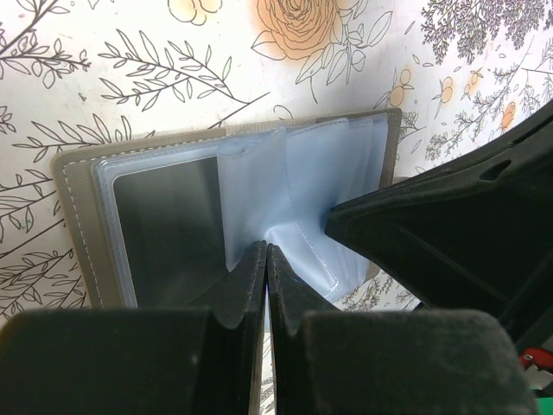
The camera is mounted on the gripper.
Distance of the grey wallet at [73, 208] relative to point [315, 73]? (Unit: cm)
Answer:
10.8 cm
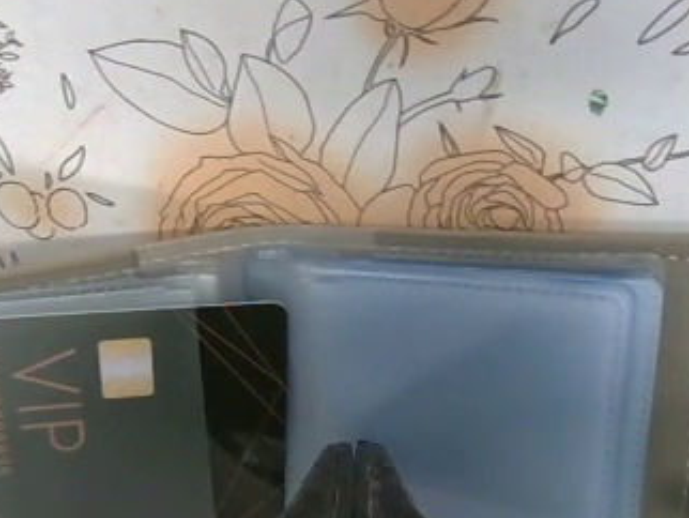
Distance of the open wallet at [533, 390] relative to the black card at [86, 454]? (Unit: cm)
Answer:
7.7 cm
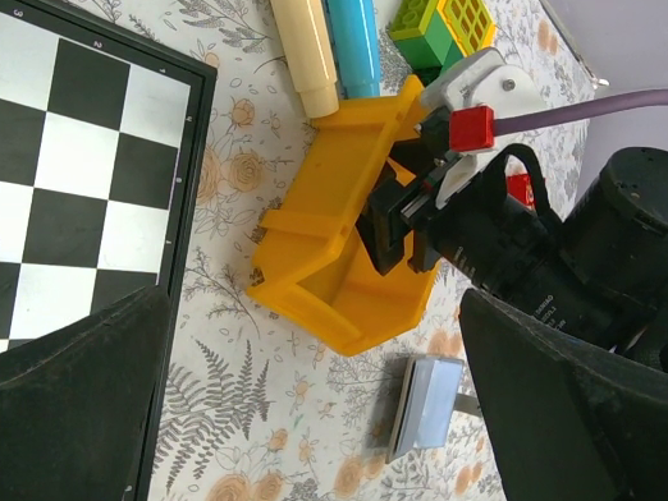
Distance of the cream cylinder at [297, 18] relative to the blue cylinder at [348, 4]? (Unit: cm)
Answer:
5.4 cm
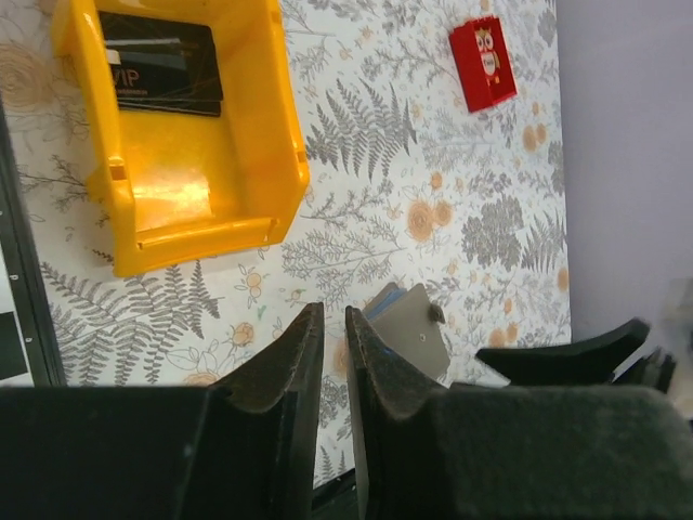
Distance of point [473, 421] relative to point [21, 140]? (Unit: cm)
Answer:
30.5 cm
